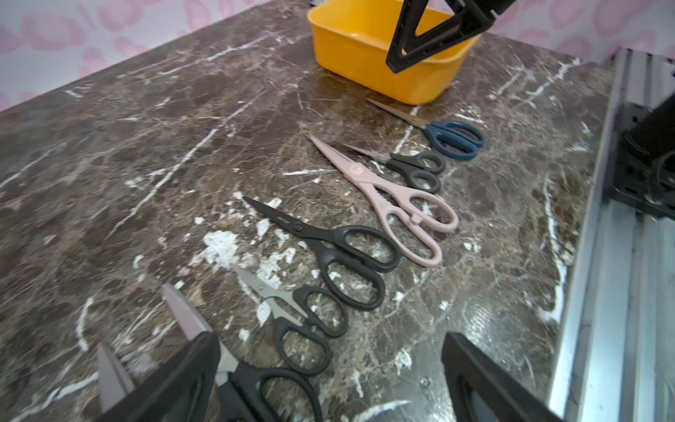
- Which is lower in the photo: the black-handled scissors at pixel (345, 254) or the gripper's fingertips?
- the gripper's fingertips
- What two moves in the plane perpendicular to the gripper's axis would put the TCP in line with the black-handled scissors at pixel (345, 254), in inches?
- 0.6in right; 1.9in down
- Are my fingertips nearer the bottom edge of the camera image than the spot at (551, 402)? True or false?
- false
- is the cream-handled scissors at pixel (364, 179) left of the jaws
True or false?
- false
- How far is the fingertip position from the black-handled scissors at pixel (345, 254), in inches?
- roughly 5.1in
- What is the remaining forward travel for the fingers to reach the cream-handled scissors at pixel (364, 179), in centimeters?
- roughly 18.9cm
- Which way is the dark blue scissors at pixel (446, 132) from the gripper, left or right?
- right
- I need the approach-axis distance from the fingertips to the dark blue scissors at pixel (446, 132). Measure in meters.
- roughly 0.251m
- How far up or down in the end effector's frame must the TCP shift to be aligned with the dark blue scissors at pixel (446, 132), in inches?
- 1.3in up
